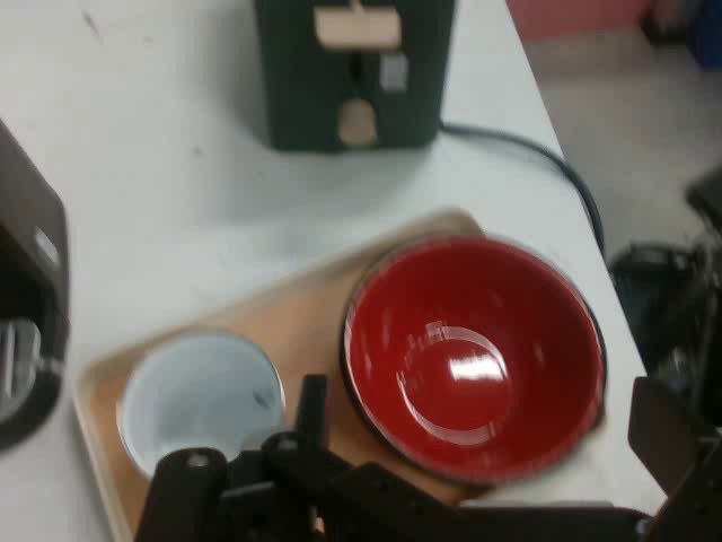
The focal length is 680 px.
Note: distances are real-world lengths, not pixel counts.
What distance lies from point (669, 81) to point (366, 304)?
3.787 feet

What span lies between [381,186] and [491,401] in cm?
19.4

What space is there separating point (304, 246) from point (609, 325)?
0.227 metres

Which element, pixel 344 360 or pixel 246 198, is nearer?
pixel 344 360

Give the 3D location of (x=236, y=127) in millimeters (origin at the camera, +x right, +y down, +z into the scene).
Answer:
(-105, -120, 572)

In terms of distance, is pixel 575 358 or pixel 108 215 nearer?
pixel 575 358

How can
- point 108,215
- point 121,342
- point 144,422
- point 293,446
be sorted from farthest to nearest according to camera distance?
point 108,215 → point 121,342 → point 144,422 → point 293,446

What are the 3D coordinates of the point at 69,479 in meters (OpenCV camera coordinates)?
(-0.179, 0.129, 0.423)

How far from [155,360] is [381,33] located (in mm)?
231

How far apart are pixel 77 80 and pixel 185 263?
217 mm

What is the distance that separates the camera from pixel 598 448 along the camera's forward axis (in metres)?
0.439

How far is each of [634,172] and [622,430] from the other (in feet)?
2.909

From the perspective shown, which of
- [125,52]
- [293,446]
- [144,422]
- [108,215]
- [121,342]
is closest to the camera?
[293,446]

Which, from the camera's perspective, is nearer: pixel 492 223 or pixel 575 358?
pixel 575 358

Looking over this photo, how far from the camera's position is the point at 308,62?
45.6cm

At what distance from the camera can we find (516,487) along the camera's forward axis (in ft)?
1.395

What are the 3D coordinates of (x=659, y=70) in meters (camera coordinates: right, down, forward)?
(0.582, -0.391, 1.349)

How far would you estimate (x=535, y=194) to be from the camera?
1.774 ft

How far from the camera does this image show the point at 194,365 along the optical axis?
0.403 meters

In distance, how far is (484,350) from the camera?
1.492ft

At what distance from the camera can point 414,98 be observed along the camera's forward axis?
0.488m

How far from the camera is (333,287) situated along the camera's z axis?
1.615 feet

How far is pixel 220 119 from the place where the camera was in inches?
22.72
